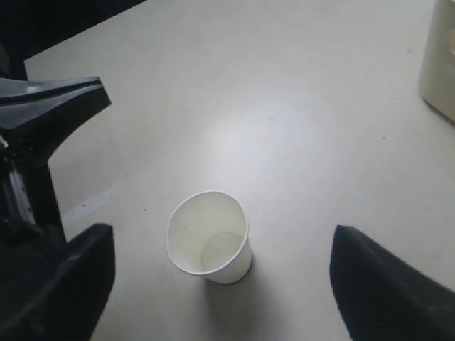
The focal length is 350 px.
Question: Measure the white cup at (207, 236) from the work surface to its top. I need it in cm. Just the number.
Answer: 8.4

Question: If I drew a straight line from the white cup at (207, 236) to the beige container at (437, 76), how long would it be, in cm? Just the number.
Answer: 29.5

